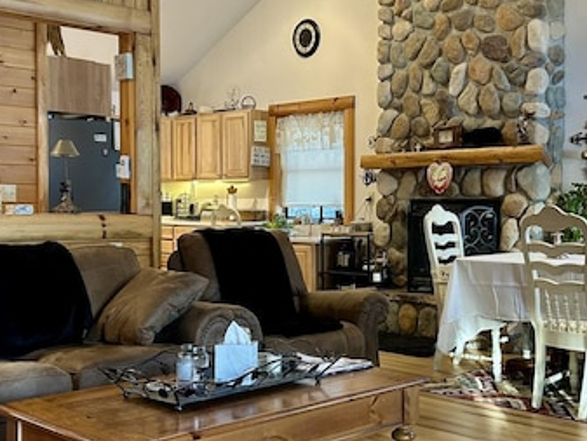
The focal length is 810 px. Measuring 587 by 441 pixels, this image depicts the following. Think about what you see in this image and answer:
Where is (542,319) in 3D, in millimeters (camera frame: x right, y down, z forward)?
(1376, 548, 4431)

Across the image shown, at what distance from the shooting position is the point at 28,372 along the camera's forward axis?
3267mm

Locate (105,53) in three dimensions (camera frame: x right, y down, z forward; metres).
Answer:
(-1.79, -1.60, 7.91)

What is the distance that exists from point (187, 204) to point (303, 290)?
5192mm

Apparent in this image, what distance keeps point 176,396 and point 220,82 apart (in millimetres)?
7258

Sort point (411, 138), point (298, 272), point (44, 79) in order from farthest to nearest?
point (411, 138), point (44, 79), point (298, 272)

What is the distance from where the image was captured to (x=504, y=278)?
482cm

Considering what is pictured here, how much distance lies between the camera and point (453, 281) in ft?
16.5

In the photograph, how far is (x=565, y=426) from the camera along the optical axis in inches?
162

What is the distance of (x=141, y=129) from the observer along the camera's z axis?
4.77m

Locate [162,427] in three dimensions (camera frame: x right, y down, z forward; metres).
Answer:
(-0.37, 0.58, 2.31)

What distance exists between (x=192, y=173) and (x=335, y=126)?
1961 mm

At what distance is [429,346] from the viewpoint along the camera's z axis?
21.0 feet

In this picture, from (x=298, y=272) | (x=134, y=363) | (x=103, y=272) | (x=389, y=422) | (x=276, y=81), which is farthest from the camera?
(x=276, y=81)

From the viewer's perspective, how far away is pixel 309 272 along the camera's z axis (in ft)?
24.8

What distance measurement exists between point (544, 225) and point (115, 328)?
2.29 metres

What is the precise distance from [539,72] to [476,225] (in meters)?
1.32

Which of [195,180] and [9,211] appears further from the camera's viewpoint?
[195,180]

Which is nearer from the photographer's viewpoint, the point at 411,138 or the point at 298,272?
the point at 298,272

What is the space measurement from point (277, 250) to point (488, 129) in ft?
8.49

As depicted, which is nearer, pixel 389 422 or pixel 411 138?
pixel 389 422

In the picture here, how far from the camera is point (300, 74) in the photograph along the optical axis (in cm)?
852

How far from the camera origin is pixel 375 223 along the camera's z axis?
7572 mm
